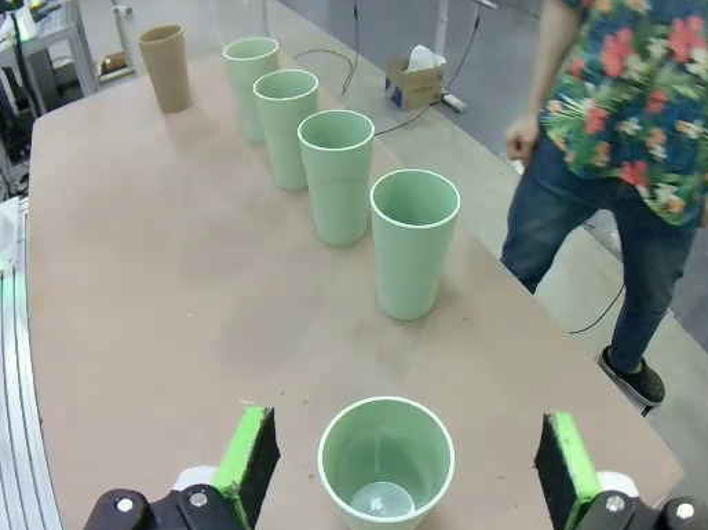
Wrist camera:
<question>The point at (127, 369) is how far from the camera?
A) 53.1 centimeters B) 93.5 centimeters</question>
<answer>A</answer>
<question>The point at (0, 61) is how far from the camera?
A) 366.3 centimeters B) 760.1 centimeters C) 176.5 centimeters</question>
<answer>C</answer>
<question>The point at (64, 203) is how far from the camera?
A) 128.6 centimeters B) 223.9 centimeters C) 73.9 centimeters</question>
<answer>C</answer>
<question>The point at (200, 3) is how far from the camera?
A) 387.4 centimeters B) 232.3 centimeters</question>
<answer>A</answer>
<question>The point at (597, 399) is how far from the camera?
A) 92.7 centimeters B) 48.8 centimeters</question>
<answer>B</answer>
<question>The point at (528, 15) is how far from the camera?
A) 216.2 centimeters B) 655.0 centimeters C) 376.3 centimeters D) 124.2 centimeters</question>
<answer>C</answer>
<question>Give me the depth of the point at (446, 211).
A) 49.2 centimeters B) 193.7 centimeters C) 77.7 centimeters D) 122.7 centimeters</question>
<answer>A</answer>
